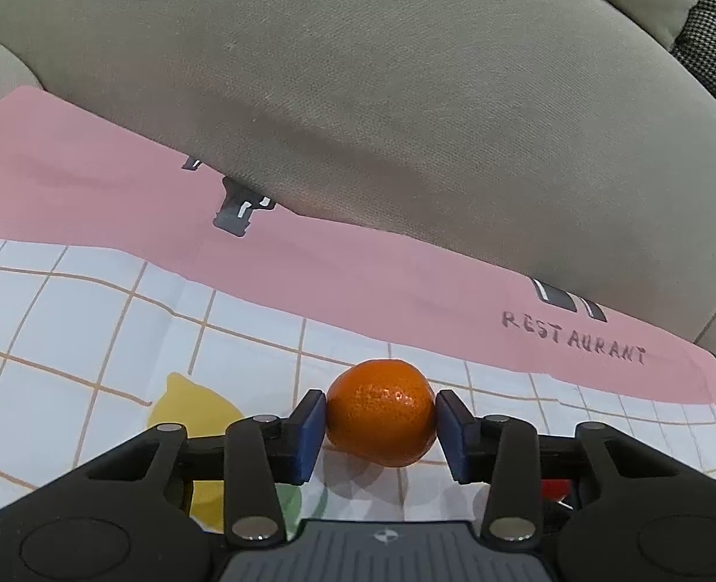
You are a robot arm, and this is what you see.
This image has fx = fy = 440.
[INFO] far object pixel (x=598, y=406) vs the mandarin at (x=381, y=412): pixel (x=598, y=406)
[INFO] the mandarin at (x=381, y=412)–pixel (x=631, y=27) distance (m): 0.414
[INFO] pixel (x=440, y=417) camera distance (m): 0.140
